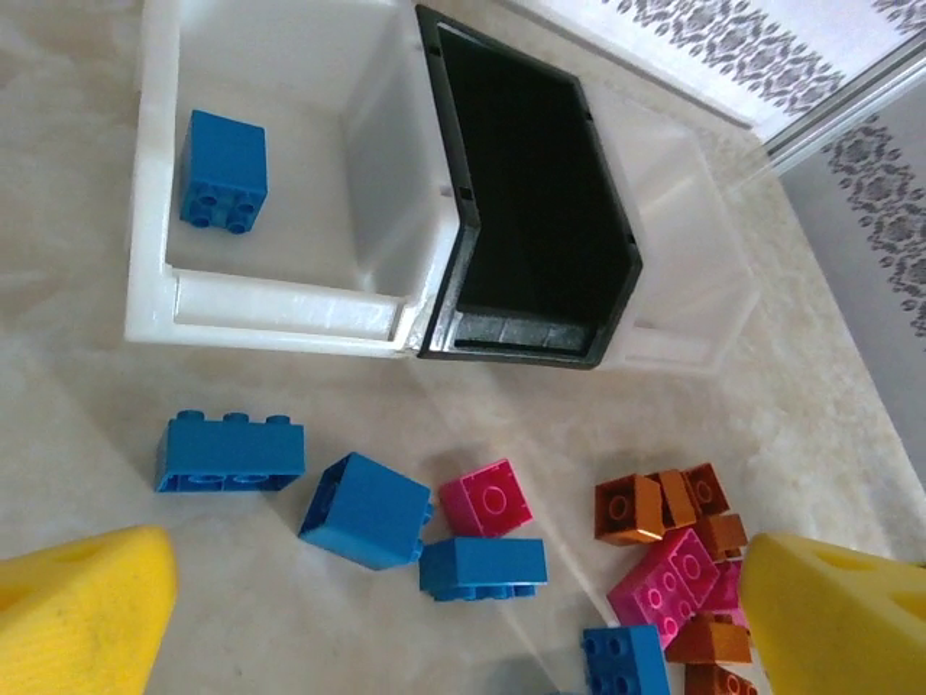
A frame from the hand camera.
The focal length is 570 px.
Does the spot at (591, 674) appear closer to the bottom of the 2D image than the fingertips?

Yes.

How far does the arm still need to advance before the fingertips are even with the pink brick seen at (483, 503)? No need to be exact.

136 millimetres.

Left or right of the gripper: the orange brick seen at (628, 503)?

Right.

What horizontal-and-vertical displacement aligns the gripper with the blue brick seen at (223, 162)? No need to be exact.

Left: 102 millimetres and up: 38 millimetres.

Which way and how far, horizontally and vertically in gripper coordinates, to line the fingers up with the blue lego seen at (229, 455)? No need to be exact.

Left: 81 millimetres and down: 49 millimetres.

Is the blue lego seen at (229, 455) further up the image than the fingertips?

Yes.

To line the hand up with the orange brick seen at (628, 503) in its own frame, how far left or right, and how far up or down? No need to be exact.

Right: 94 millimetres and down: 138 millimetres.

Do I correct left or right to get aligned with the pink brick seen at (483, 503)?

Right.

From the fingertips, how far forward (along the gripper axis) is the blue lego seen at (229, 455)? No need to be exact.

95 millimetres.

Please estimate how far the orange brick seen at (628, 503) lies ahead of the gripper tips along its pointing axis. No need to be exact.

174 millimetres.

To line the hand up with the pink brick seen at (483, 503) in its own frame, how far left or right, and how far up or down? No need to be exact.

Right: 12 millimetres and down: 105 millimetres.

